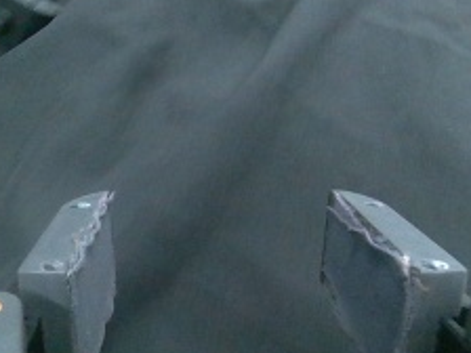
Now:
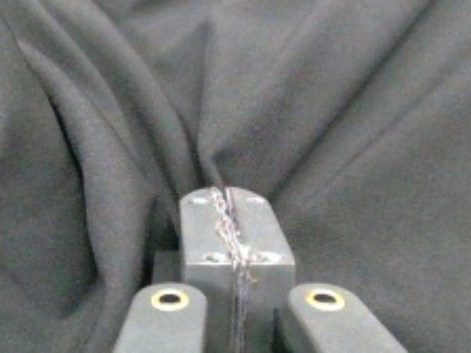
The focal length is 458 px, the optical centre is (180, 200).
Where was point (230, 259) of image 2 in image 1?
moved
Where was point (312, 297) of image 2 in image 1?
on the gripper
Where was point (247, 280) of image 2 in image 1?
moved
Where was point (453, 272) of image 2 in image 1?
out of view
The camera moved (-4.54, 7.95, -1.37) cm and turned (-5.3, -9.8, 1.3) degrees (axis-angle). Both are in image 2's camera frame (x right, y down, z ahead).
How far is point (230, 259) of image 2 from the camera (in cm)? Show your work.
Match in image 1: it moved, so can't triangulate
Depth by eye ≈ 8.0 cm
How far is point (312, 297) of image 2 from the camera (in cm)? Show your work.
Match in image 1: it moves with the camera, so can't triangulate
Depth by eye ≈ 7.4 cm
